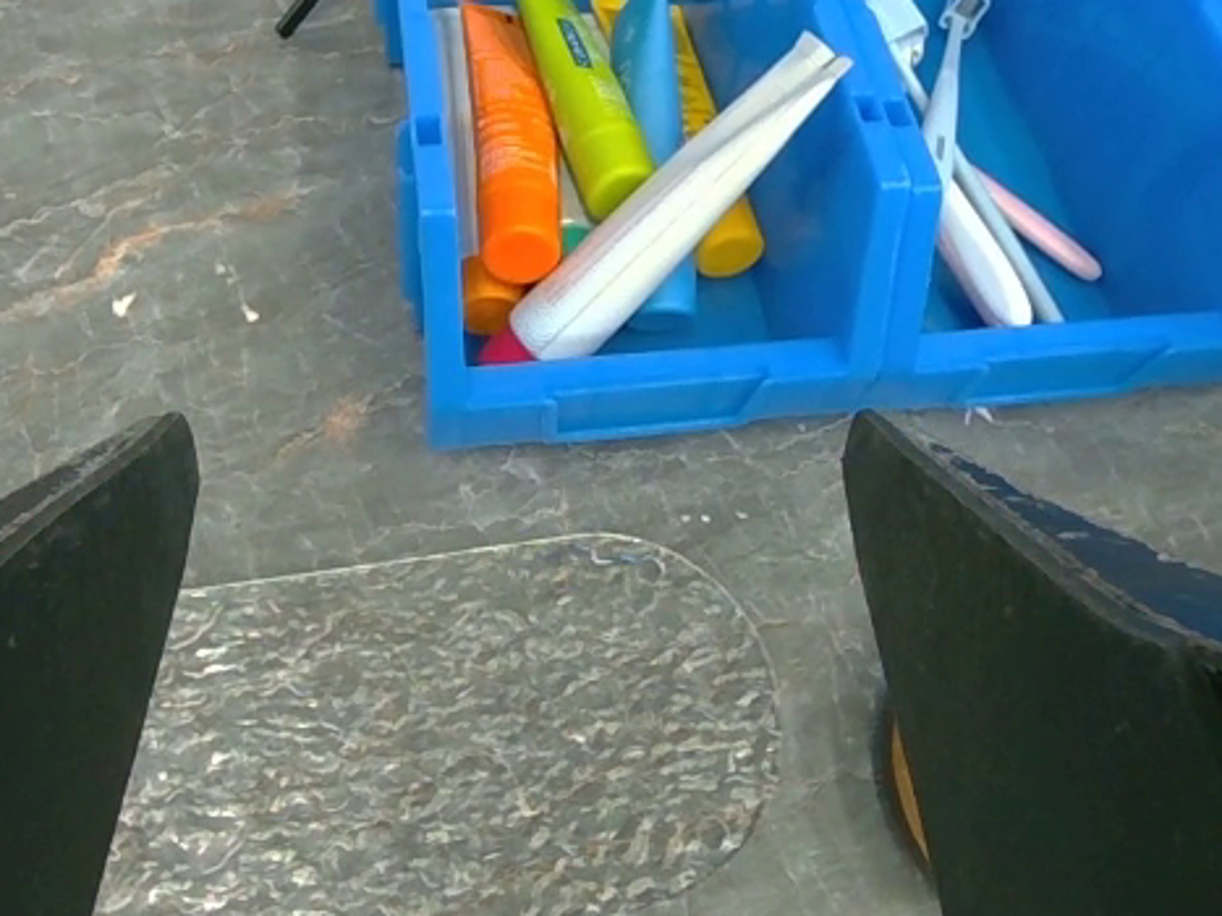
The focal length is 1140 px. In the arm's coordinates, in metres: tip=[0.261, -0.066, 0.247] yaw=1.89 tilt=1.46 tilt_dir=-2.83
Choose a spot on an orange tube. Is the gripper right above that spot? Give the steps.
Orange tube: pixel (519, 181)
Going straight down, the gripper lands at: (443, 784)
Offset right in the image ≈ 0.017 m
Offset up in the image ≈ 0.188 m
Image right, in the arm's axes = (cos(yaw), sin(yaw)) = (cos(1.89), sin(1.89)) = (-0.314, 0.949)
Image up, in the arm's axes = (-sin(yaw), cos(yaw)) = (-0.949, -0.314)
Move = offset right × image right + offset up × image up = 0.017 × (-0.314, 0.949) + 0.188 × (-0.949, -0.314) = (-0.184, -0.043) m
Goal = tip + move = (0.261, -0.066) + (-0.184, -0.043) = (0.077, -0.109) m
Length of the move = √((-0.184)² + (-0.043)²) = 0.189 m
Lined up (within 0.02 m)? 0.189 ≥ 0.02, so no
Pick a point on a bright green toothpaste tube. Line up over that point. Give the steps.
Bright green toothpaste tube: pixel (595, 126)
Going straight down, the gripper lands at: (443, 784)
Offset right in the image ≈ 0.044 m
Offset up in the image ≈ 0.213 m
Image right, in the arm's axes = (cos(yaw), sin(yaw)) = (cos(1.89), sin(1.89)) = (-0.314, 0.949)
Image up, in the arm's axes = (-sin(yaw), cos(yaw)) = (-0.949, -0.314)
Move = offset right × image right + offset up × image up = 0.044 × (-0.314, 0.949) + 0.213 × (-0.949, -0.314) = (-0.216, -0.025) m
Goal = tip + move = (0.261, -0.066) + (-0.216, -0.025) = (0.045, -0.091) m
Length of the move = √((-0.216)² + (-0.025)²) = 0.217 m
Lined up before moving (within 0.02 m)? 0.217 ≥ 0.02, so no
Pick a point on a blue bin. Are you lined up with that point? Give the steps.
Blue bin: pixel (1142, 121)
Going straight down, the gripper lands at: (443, 784)
Offset right in the image ≈ 0.266 m
Offset up in the image ≈ 0.237 m
Image right, in the arm's axes = (cos(yaw), sin(yaw)) = (cos(1.89), sin(1.89)) = (-0.314, 0.949)
Image up, in the arm's axes = (-sin(yaw), cos(yaw)) = (-0.949, -0.314)
Move = offset right × image right + offset up × image up = 0.266 × (-0.314, 0.949) + 0.237 × (-0.949, -0.314) = (-0.308, 0.178) m
Goal = tip + move = (0.261, -0.066) + (-0.308, 0.178) = (-0.047, 0.112) m
Length of the move = √((-0.308)² + 0.178²) = 0.356 m
Lined up (within 0.02 m)? 0.356 ≥ 0.02, so no
